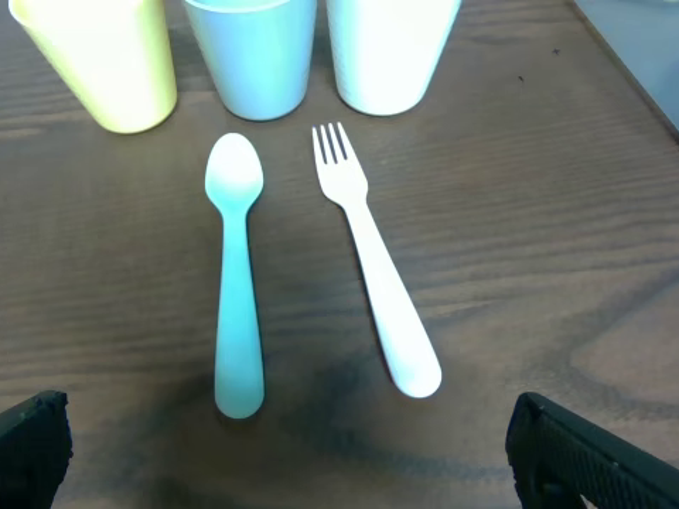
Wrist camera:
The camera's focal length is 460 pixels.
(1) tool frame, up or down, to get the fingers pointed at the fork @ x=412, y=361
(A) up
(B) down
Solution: (B) down
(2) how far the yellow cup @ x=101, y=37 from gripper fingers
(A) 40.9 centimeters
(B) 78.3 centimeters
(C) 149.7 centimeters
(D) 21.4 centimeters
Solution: (D) 21.4 centimeters
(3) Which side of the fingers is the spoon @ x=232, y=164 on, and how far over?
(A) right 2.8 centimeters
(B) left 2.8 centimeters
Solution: (B) left 2.8 centimeters
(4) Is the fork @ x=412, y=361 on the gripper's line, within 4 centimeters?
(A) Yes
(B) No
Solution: (B) No
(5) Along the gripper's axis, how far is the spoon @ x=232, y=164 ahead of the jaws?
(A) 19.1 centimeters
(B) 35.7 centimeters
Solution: (A) 19.1 centimeters
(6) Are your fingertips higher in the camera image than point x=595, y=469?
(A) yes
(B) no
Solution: (A) yes
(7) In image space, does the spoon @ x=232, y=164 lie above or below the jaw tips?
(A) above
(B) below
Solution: (A) above
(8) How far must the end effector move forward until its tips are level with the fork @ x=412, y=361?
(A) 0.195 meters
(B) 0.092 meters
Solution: (B) 0.092 meters
